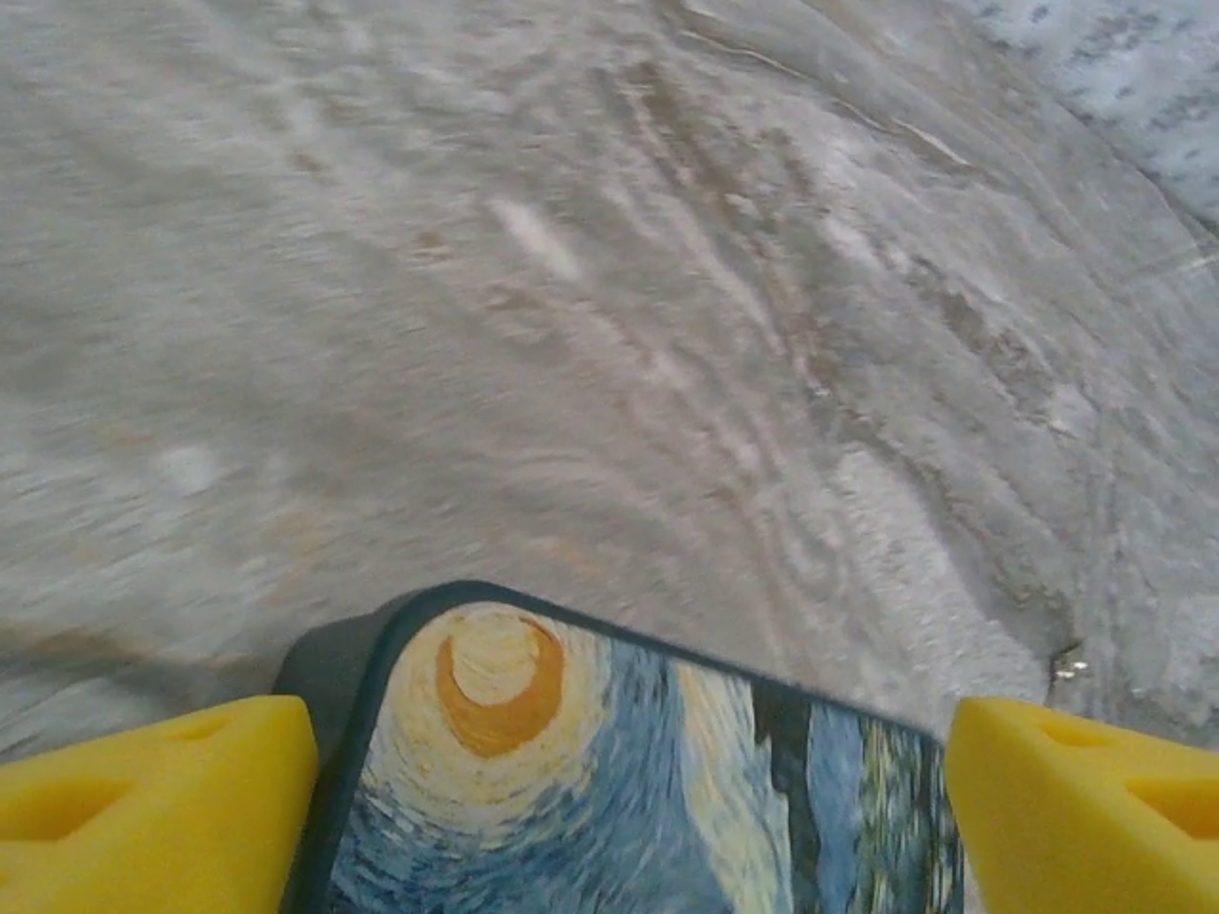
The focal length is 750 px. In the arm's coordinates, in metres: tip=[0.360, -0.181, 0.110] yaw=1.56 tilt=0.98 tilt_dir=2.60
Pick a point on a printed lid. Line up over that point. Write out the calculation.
Printed lid: at (629, 764)
Where the gripper would land: (543, 732)
Offset right in the picture ~ 0.016 m
Offset up in the picture ~ -0.005 m
Picture right, in the arm's axes = (cos(yaw), sin(yaw)) = (cos(1.56), sin(1.56)) = (0.011, 1.000)
Picture up, in the arm's axes = (-sin(yaw), cos(yaw)) = (-1.000, 0.011)
Move = offset right * picture right + offset up * picture up = 0.016 * (0.011, 1.000) + (-0.005) * (-1.000, 0.011) = (0.005, 0.016) m
Goal = tip + move = (0.360, -0.181) + (0.005, 0.016) = (0.365, -0.165) m
Distance to move = sqrt(0.005**2 + 0.016**2) = 0.017 m
Lined up to begin with (within 0.02 m)? 0.017 < 0.02, so yes
